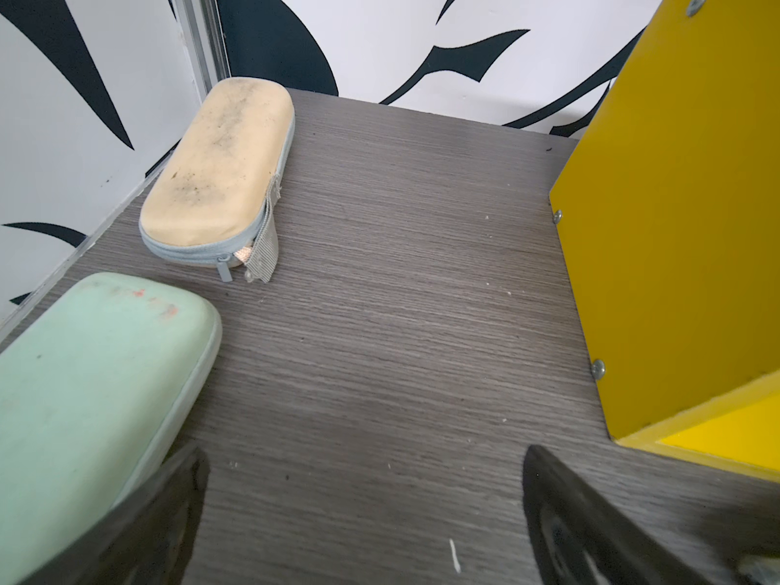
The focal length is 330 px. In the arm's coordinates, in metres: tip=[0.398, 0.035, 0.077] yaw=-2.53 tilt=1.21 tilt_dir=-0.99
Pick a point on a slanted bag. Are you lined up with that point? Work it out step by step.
Slanted bag: pixel (206, 214)
Where the gripper would land, going straight down: (346, 513)
Gap right in the image ≈ -0.086 m
Gap up in the image ≈ 0.129 m
Image right, in the arm's axes = (cos(yaw), sin(yaw)) = (cos(-2.53), sin(-2.53)) = (-0.819, -0.574)
Image up, in the arm's axes = (-sin(yaw), cos(yaw)) = (0.574, -0.819)
Move = gap right × image right + gap up × image up = -0.086 × (-0.819, -0.574) + 0.129 × (0.574, -0.819) = (0.144, -0.056) m
Target = tip + move = (0.398, 0.035) + (0.144, -0.056) = (0.542, -0.021) m
Distance to move = √(0.144² + (-0.056)²) = 0.155 m
Lined up (within 0.02 m)? 0.155 ≥ 0.02, so no
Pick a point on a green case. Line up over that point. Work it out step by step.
Green case: pixel (60, 427)
Where the gripper would land, going straight down: (346, 513)
Gap right in the image ≈ -0.104 m
Gap up in the image ≈ 0.017 m
Image right, in the arm's axes = (cos(yaw), sin(yaw)) = (cos(-2.53), sin(-2.53)) = (-0.819, -0.574)
Image up, in the arm's axes = (-sin(yaw), cos(yaw)) = (0.574, -0.819)
Move = gap right × image right + gap up × image up = -0.104 × (-0.819, -0.574) + 0.017 × (0.574, -0.819) = (0.095, 0.046) m
Target = tip + move = (0.398, 0.035) + (0.095, 0.046) = (0.493, 0.081) m
Distance to move = √(0.095² + 0.046²) = 0.106 m
Already lined up (within 0.02 m)? 0.106 ≥ 0.02, so no
